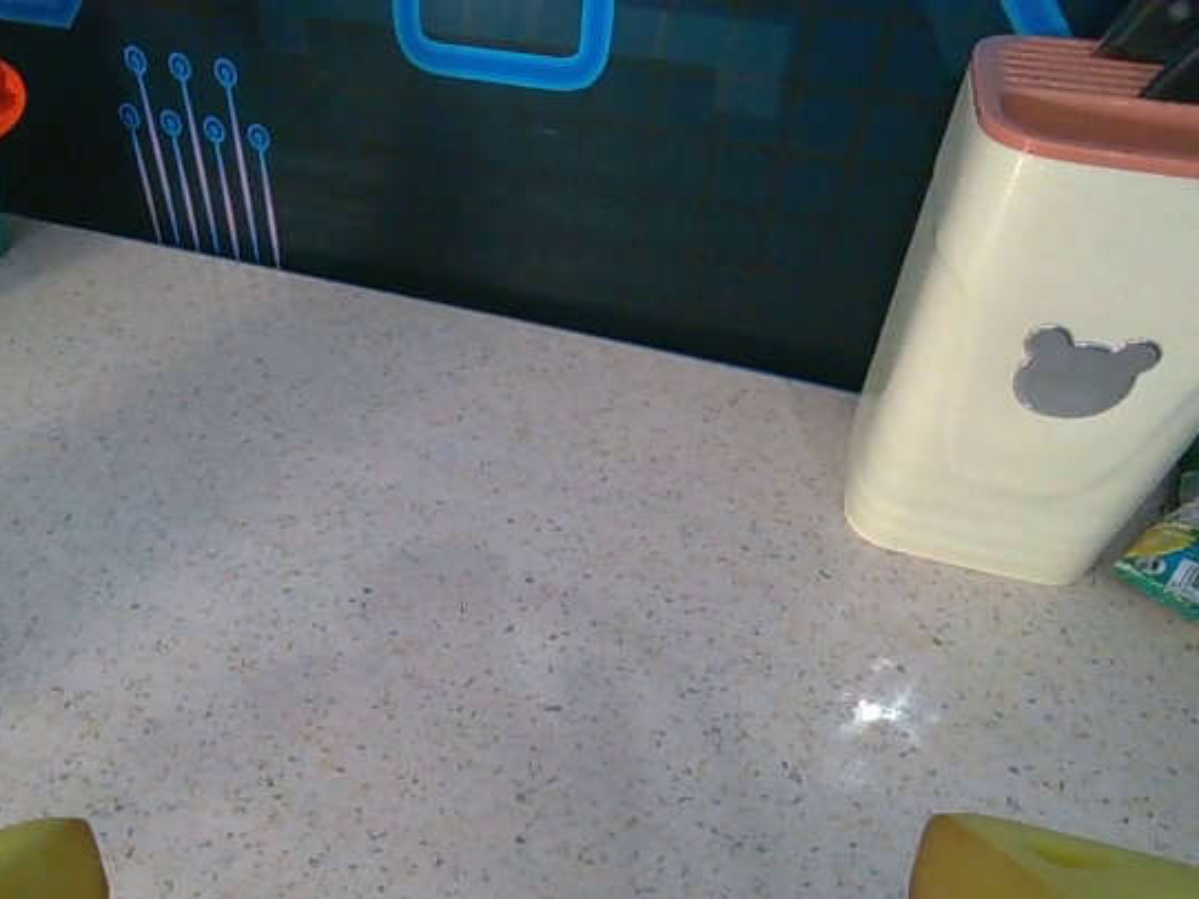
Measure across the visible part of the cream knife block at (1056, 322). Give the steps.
True span ≈ 21.6 cm
Endpoints: (982, 569), (1135, 65)
Span in the image = √((1135 − 982)² + (569 − 65)²) = 527 px
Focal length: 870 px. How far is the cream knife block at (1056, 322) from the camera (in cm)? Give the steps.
Depth = focal length × true span / span in the image = 870 × 21.6 / 527 = 35.7 cm
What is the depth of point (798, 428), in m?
0.503
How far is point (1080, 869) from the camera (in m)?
0.075
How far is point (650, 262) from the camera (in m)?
0.544
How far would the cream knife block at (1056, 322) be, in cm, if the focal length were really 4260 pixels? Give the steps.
Depth = focal length × true span / span in the image = 4260 × 21.6 / 527 = 174.6 cm
